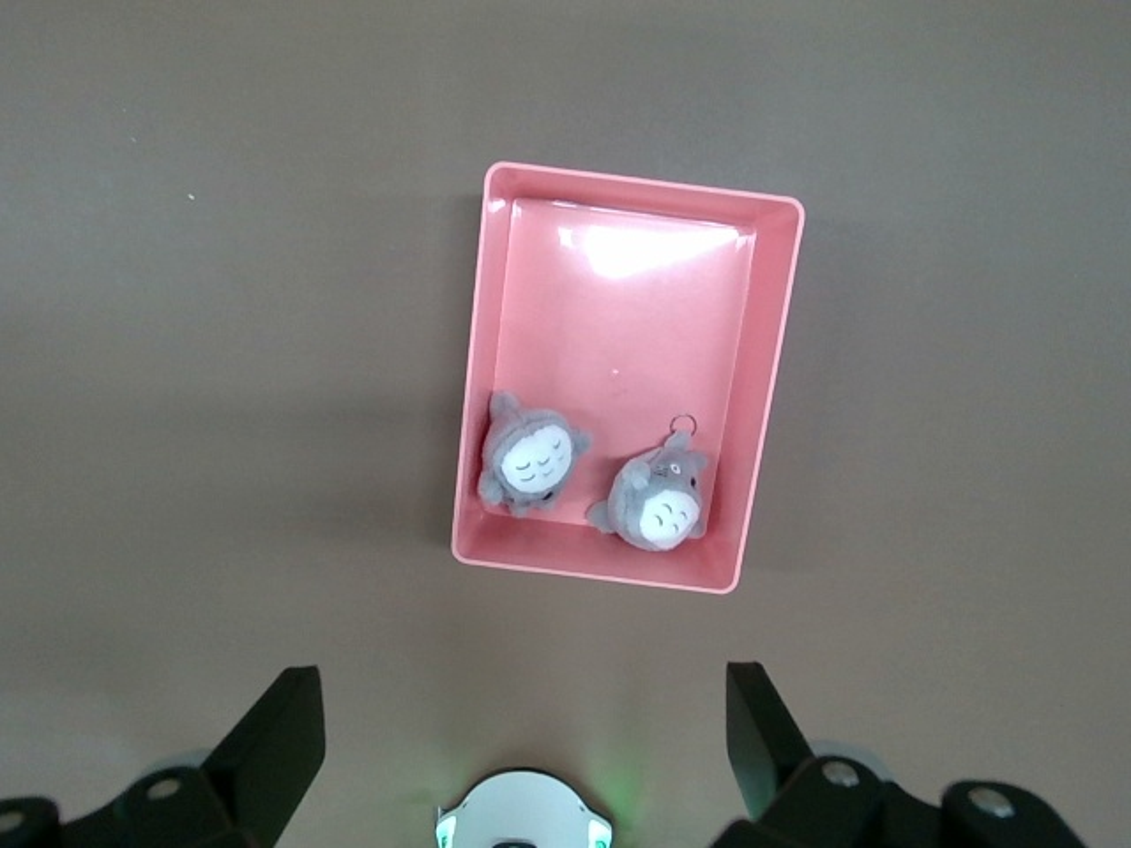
<question>Width of the grey plush toy at (532, 449) please. Report lengths in mm.</question>
<answer>78</answer>
<question>How far are the grey plush toy at (532, 449) and the pink bin at (633, 295) from each other? Report lengths in mm.</question>
<answer>168</answer>
